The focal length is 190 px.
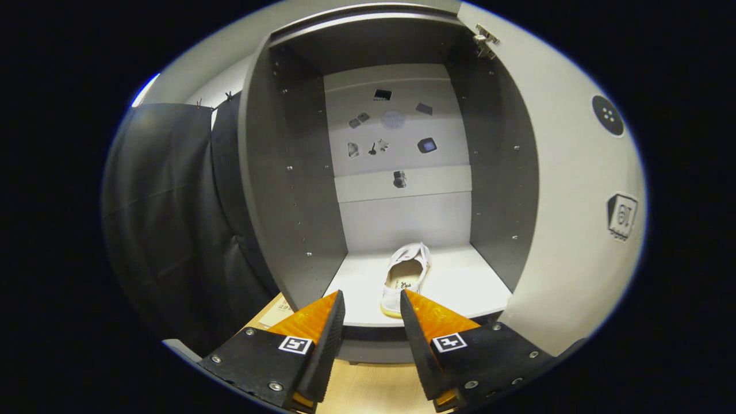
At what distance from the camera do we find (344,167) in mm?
419

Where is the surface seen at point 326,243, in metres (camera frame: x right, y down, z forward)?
(-0.091, 0.066, 0.363)

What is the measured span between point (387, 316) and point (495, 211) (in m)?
0.278

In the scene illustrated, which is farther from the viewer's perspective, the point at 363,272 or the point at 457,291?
the point at 363,272

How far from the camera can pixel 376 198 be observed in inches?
16.80

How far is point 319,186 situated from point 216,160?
0.842 m

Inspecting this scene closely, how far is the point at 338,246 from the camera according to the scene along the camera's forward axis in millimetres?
423

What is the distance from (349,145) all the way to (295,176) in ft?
0.603

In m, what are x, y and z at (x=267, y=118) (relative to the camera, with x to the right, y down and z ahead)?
(-0.145, -0.152, 0.199)

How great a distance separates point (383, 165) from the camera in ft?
1.338

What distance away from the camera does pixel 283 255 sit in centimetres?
22.8

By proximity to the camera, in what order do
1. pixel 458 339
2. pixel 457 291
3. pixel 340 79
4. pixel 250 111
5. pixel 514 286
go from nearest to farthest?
pixel 458 339 < pixel 250 111 < pixel 514 286 < pixel 457 291 < pixel 340 79

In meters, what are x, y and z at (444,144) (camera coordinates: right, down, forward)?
(0.163, -0.182, 0.376)

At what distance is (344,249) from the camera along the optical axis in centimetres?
45.3

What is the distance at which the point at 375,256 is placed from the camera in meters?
0.457

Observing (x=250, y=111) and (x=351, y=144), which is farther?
(x=351, y=144)

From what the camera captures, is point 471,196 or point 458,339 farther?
point 471,196

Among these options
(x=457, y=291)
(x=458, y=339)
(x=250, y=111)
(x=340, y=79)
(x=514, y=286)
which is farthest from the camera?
(x=340, y=79)

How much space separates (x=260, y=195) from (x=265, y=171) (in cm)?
3.9

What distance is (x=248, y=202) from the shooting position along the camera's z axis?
0.591ft

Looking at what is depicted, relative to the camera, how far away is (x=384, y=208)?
43.1 centimetres

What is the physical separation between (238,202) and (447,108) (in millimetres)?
910

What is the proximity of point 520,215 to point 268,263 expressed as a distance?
13.70 inches
